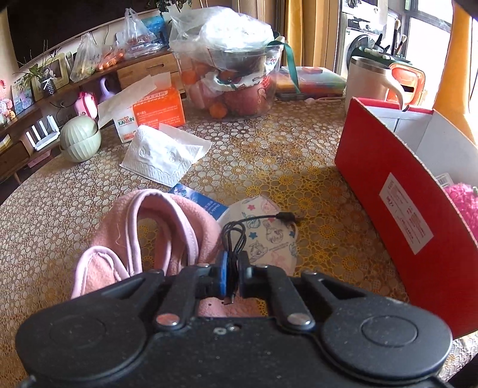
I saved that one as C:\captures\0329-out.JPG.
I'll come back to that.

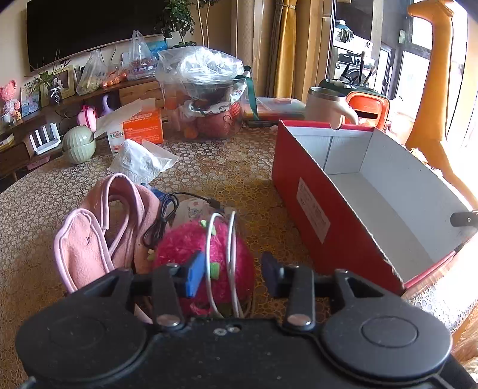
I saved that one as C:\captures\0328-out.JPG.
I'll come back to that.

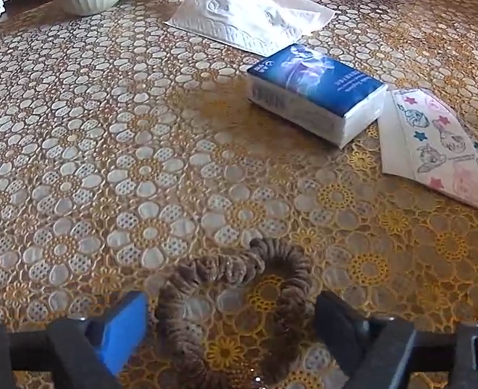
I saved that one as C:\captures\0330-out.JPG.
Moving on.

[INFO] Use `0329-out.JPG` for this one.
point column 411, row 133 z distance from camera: 25.8 centimeters
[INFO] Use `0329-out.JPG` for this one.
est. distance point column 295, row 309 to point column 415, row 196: 16.1 centimeters
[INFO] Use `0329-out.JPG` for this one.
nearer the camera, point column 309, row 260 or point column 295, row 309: point column 295, row 309
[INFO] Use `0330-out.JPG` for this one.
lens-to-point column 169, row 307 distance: 15.1 centimeters
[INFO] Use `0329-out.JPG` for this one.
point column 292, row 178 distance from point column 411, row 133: 22.4 centimeters
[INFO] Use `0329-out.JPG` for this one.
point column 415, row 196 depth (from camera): 14.3 centimeters
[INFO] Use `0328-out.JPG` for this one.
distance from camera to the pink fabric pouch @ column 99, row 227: 19.8 centimeters
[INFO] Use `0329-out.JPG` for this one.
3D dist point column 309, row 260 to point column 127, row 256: 16.1 centimeters
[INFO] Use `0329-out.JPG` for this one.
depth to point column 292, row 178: 27.7 centimeters
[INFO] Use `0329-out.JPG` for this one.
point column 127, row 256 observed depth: 14.4 centimeters
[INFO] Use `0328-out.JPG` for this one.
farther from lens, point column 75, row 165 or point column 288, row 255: point column 75, row 165
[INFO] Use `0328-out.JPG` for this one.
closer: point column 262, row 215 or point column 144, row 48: point column 262, row 215
